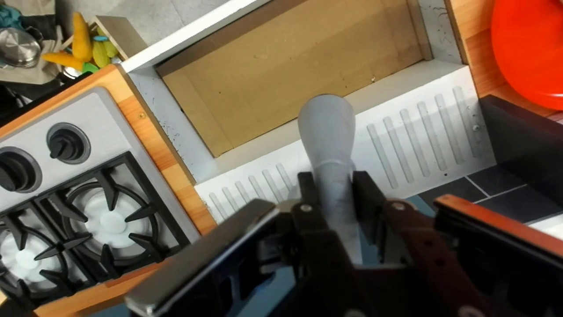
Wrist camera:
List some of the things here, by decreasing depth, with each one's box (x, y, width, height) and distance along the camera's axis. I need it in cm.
1. wooden box: [62, 16, 86, 45], 80.2 cm
2. yellow toy vegetable: [42, 52, 42, 20], 75.2 cm
3. yellow toy vegetable: [93, 41, 17, 27], 74.7 cm
4. yellow toy vegetable: [72, 12, 20, 51], 72.6 cm
5. silver gas stove: [0, 88, 199, 220], 38.4 cm
6. red plastic bowl: [491, 0, 72, 110], 29.9 cm

